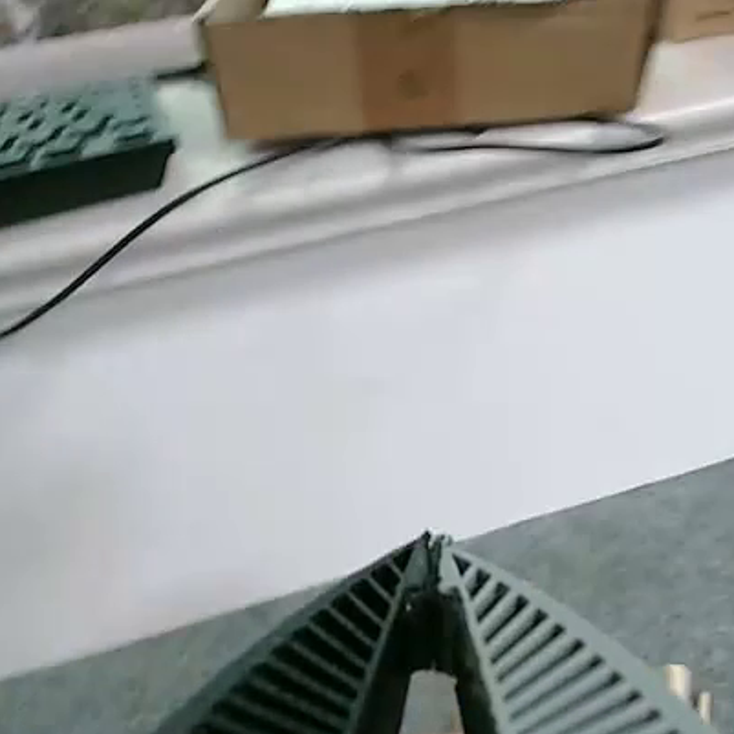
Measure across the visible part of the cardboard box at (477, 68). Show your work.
Actual size ≈ 17.6 cm
Endpoints: (209, 68), (645, 68)
Size in pixels = 645 - 209 = 436 px
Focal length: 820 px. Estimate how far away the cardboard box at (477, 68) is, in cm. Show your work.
Depth = focal length · actual size / size in pixels = 820 · 17.6 / 436 = 33.1 cm
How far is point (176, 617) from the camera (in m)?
0.51
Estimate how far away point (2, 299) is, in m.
0.35
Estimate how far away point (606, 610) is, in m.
0.49
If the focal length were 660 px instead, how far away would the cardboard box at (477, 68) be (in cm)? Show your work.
Depth = focal length · actual size / size in pixels = 660 · 17.6 / 436 = 26.6 cm
